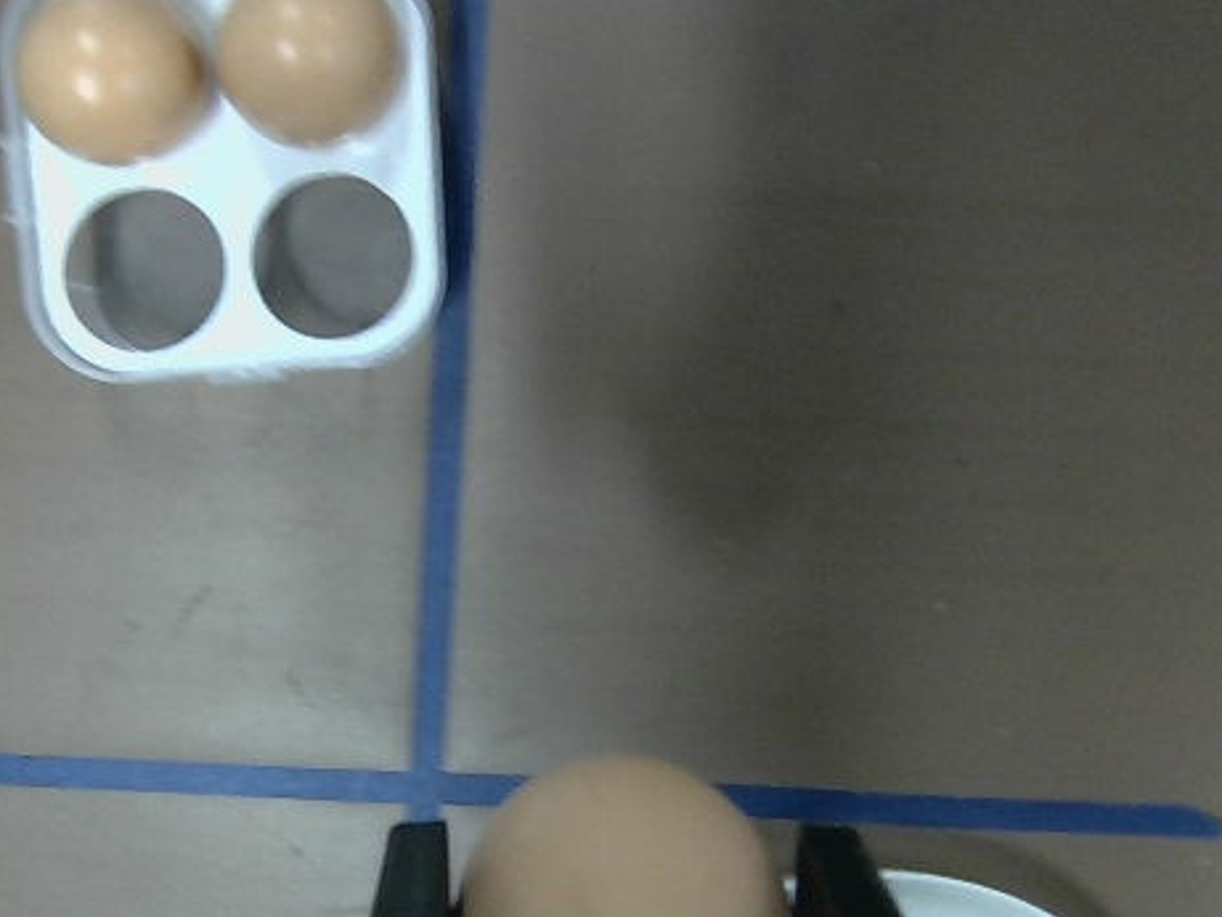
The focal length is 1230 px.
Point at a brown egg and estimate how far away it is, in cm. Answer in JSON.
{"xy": [311, 35], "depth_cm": 26.5}
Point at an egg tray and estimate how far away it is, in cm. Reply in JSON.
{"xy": [311, 261], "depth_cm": 32.0}
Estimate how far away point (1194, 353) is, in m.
0.323
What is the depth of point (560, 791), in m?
0.152
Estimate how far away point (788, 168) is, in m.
0.319
